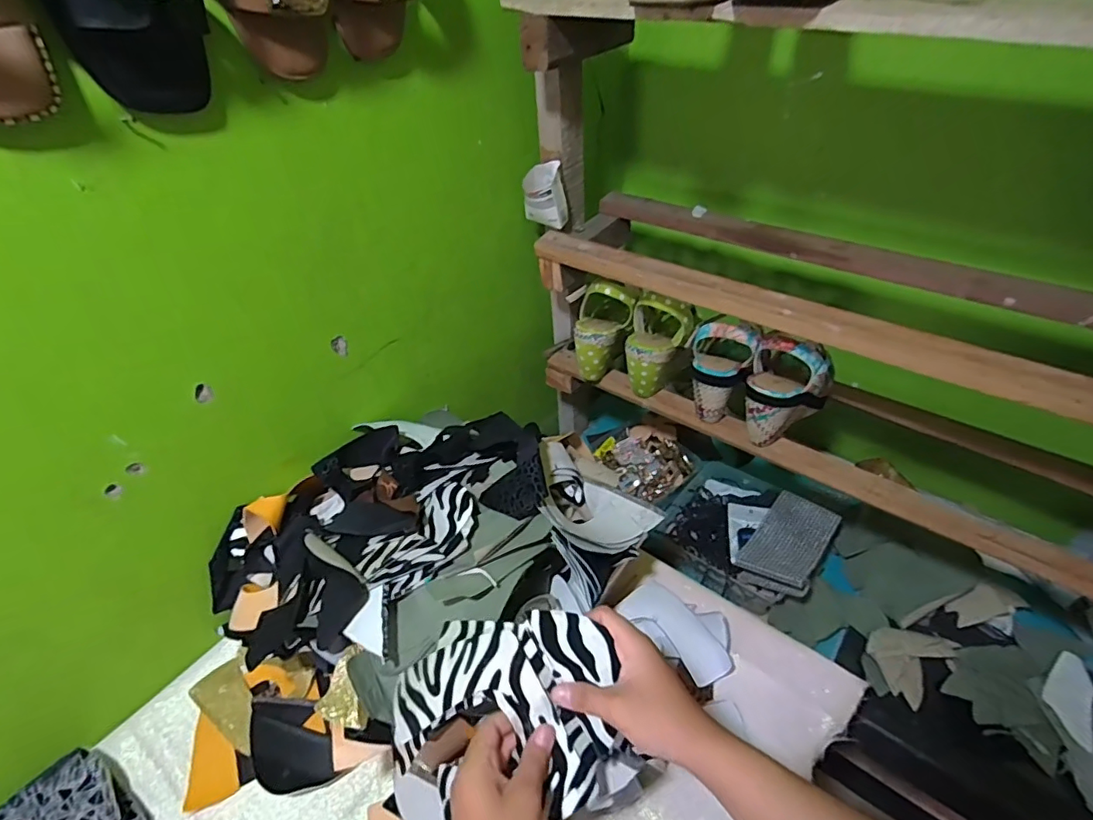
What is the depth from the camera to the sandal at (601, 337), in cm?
78.8
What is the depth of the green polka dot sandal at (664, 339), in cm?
74.8
